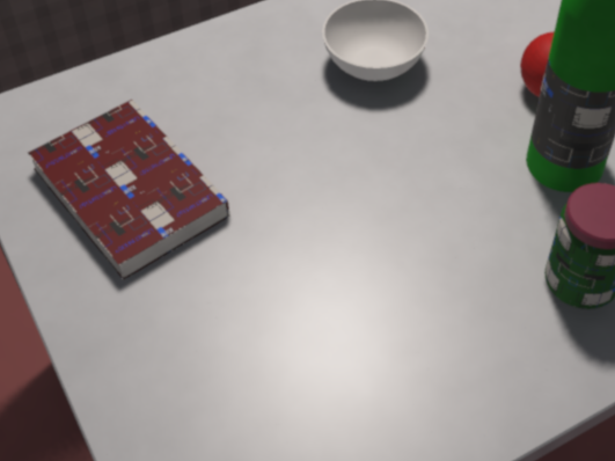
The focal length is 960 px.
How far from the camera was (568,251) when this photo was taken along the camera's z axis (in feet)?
2.988

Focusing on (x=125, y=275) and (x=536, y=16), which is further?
(x=536, y=16)

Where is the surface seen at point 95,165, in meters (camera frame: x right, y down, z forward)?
(-0.232, -0.072, 1.064)

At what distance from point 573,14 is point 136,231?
48.7 centimetres

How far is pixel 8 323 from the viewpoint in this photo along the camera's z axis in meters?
2.094

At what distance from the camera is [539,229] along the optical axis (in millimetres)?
1028

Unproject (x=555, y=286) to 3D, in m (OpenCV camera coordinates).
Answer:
(0.249, 0.057, 0.961)

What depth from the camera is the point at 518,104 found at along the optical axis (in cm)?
114.3

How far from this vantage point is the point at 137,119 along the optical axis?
1.104m

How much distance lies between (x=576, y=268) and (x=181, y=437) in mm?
404

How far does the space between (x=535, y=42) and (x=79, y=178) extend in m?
0.543

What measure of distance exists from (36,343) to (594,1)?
59.94 inches

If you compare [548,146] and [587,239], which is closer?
[587,239]

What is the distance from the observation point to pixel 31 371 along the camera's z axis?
2.022 meters

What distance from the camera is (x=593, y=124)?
0.972 metres

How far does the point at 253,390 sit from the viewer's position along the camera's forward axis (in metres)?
0.921

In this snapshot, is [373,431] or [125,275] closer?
[373,431]
